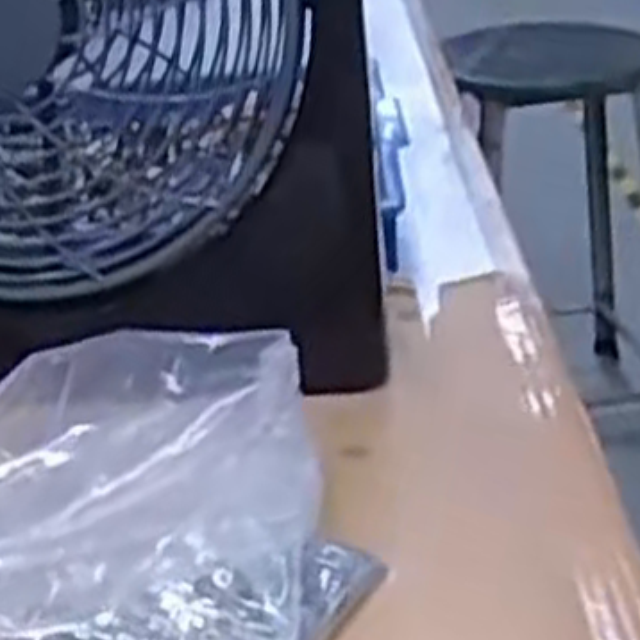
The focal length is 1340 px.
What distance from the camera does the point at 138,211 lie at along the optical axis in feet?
1.884

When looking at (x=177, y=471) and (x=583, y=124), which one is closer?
(x=177, y=471)

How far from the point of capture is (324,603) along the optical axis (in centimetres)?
45.7

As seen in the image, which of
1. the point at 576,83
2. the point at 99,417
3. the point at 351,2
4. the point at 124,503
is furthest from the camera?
the point at 576,83

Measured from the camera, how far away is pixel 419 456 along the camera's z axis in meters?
0.556

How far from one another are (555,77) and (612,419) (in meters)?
0.461

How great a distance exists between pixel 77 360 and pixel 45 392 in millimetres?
18

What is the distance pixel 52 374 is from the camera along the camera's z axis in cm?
48.4

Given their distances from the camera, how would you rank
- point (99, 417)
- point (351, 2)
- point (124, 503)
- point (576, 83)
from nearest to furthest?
point (124, 503)
point (99, 417)
point (351, 2)
point (576, 83)

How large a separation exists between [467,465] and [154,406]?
0.142 metres

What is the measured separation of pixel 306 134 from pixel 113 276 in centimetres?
10.6

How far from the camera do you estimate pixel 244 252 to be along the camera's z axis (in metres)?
0.607

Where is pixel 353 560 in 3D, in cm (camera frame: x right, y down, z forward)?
(1.1, 8.4, 48.0)

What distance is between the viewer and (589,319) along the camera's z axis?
6.679 feet

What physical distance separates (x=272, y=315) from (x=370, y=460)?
96 mm

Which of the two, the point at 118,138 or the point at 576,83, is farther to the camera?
the point at 576,83

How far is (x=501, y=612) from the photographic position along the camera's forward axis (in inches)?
18.70

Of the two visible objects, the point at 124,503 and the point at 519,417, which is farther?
the point at 519,417

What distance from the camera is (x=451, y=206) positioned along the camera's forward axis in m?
0.777

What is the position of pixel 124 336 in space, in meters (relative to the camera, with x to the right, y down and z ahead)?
(-0.073, 0.006, 0.499)

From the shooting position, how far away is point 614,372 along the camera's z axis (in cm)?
194.7

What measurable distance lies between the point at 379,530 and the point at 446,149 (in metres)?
0.421

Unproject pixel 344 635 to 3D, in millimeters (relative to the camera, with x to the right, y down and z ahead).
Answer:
(7, 103, 449)
